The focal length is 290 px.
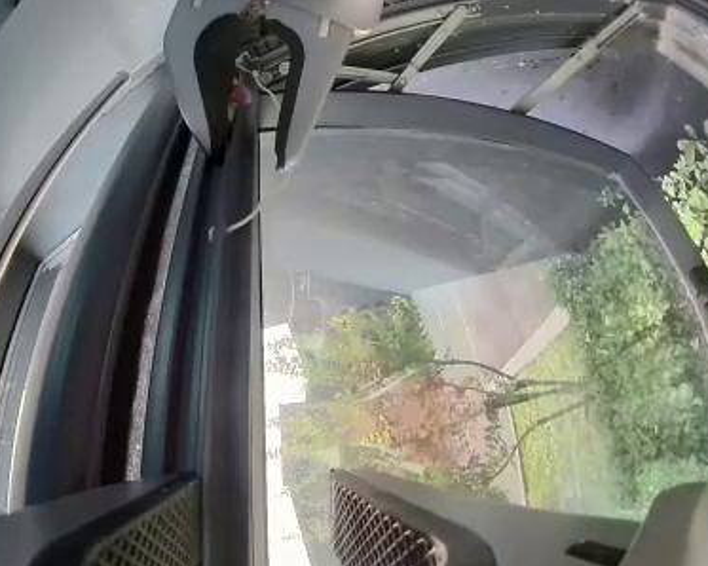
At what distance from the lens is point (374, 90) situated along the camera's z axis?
38.3cm

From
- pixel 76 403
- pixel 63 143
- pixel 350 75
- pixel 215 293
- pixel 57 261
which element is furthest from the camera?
pixel 57 261

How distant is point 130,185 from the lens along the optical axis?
5.69 inches

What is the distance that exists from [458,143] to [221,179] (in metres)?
0.411

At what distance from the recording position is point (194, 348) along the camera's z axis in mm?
114

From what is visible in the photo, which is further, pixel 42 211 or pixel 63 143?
pixel 42 211

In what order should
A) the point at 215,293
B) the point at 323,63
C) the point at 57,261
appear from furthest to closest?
the point at 57,261 → the point at 323,63 → the point at 215,293

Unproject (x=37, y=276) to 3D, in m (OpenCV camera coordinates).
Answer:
(-0.769, -0.054, 0.449)

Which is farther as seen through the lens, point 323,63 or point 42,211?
point 42,211

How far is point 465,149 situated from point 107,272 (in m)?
0.498

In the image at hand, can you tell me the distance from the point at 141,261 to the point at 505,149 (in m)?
0.560

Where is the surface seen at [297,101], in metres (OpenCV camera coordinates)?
(-0.029, -0.111, 0.162)

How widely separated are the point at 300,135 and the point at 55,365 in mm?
184

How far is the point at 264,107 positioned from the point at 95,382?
39.4 centimetres

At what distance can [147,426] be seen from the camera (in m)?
0.095

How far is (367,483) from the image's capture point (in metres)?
0.093

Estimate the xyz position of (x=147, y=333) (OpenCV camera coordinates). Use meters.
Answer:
(-0.097, 0.022, 0.112)

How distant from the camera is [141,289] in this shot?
120mm

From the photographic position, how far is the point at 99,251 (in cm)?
11.2

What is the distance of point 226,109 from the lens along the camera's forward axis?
0.556 ft

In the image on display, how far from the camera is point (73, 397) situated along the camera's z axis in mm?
74

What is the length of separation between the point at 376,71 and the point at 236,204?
13.54 inches

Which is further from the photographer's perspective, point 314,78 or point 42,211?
point 42,211
